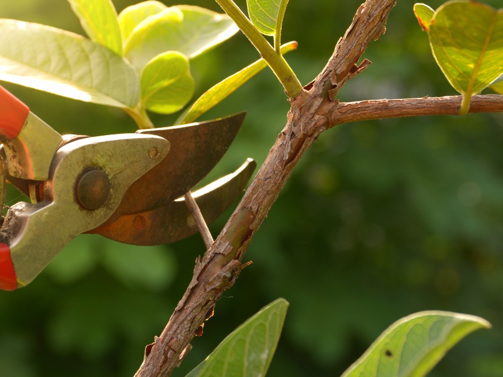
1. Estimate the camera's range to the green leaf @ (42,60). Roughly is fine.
~33 cm
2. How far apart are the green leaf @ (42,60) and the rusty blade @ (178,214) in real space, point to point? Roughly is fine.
~7 cm
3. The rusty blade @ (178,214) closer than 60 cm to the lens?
yes
